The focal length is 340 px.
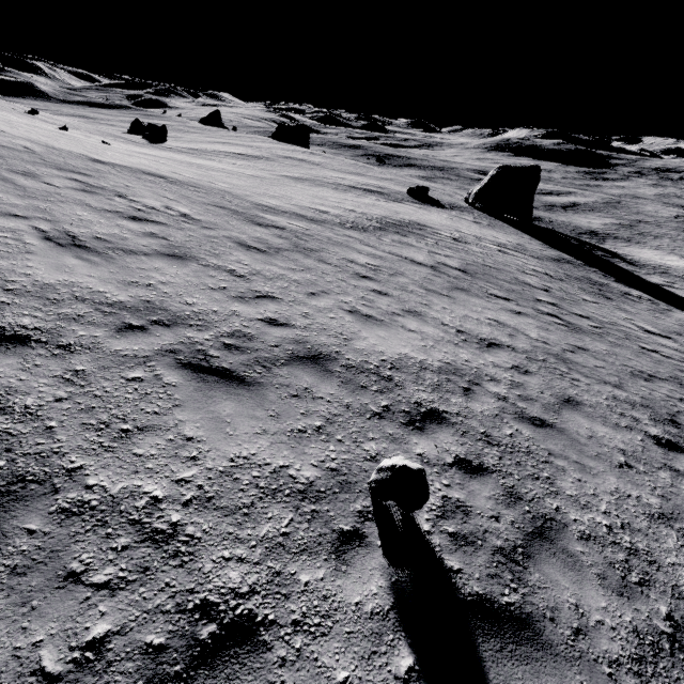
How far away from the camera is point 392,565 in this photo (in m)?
3.51

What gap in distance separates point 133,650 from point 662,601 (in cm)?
579

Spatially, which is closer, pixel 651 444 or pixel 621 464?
pixel 621 464

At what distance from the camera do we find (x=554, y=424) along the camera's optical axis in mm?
6691

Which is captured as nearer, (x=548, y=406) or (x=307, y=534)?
(x=307, y=534)

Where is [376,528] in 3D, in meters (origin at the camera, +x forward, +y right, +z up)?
(3.80, 0.39, -2.07)

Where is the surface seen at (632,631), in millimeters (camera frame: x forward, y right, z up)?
(3799, 3223, -3211)

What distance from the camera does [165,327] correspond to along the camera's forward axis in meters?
5.36

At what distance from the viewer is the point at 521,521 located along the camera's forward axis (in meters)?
4.55

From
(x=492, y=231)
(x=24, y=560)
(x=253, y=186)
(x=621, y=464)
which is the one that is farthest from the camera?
(x=492, y=231)

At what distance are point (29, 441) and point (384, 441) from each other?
400cm

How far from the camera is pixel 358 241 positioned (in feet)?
47.0

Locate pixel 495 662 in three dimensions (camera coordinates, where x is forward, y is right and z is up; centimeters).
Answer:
(310, 139, -290)

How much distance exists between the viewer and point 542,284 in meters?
17.0

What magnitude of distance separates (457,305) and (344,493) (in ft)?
27.3

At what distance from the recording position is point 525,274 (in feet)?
59.3

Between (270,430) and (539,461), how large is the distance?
4.44 meters

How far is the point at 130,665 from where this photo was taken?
7.64 feet

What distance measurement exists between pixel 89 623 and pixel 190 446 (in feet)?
5.33

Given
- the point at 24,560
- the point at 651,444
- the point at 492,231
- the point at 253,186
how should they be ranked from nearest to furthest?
the point at 24,560, the point at 651,444, the point at 253,186, the point at 492,231

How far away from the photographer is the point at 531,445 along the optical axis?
19.5 feet

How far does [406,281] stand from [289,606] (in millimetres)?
9820

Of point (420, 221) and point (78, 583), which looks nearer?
point (78, 583)
